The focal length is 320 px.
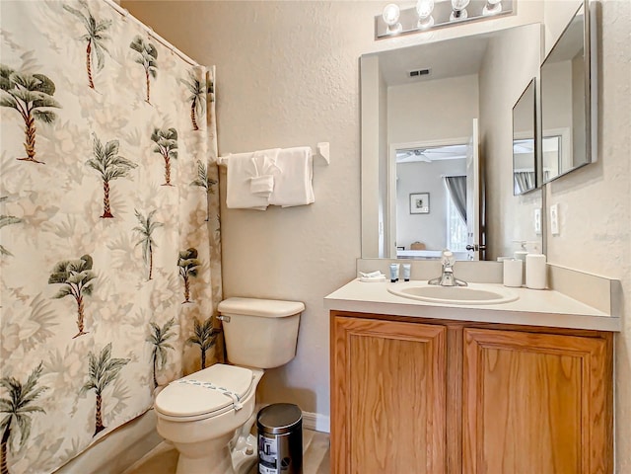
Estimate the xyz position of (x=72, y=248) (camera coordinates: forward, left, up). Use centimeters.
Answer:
(123, 93, -4)

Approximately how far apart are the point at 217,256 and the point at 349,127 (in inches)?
42.4

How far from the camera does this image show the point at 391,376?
1.16 m

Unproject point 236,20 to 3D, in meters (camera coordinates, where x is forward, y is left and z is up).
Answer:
(1.95, 0.48, 1.31)

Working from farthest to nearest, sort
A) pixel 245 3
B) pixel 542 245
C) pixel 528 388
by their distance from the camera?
pixel 245 3, pixel 542 245, pixel 528 388

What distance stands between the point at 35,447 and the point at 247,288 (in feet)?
3.58

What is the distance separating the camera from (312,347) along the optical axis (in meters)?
1.83

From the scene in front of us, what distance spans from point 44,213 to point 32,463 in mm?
859

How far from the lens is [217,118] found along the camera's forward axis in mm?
1993

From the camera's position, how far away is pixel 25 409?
109 cm

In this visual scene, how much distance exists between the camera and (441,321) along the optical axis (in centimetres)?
110

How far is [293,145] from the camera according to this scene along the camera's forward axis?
1.83m

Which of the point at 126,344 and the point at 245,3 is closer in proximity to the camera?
the point at 126,344

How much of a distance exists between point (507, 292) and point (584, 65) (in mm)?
827

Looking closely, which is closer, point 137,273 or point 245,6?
point 137,273

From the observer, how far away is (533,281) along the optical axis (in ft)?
4.45

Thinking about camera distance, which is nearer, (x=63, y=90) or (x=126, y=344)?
(x=63, y=90)

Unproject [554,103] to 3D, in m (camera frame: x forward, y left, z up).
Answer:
(1.24, -0.92, 0.52)

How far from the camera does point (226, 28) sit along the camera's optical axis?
1.97 meters

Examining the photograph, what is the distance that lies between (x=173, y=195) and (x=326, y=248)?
863 mm

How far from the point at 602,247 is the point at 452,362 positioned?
576 millimetres

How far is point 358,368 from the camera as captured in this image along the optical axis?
120 cm

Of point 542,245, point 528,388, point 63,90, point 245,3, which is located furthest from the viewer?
point 245,3
